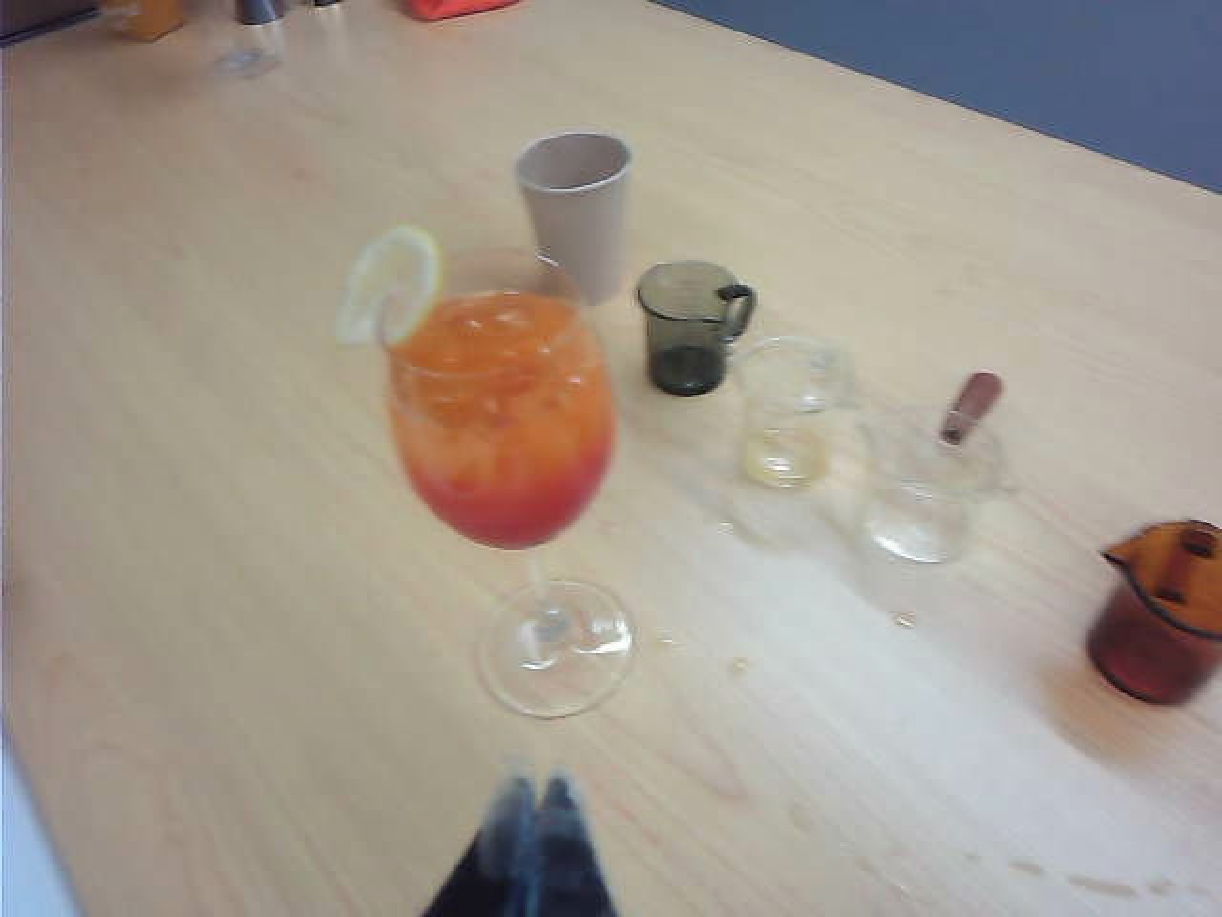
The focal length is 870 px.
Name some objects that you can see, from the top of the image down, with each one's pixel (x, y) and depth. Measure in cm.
gray cup: [573, 186]; 59.0 cm
small dark glass pitcher: [694, 310]; 53.5 cm
small clear glass pitcher: [789, 386]; 53.1 cm
small clear glass pitcher: [925, 497]; 46.4 cm
small dark glass pitcher: [1158, 637]; 35.0 cm

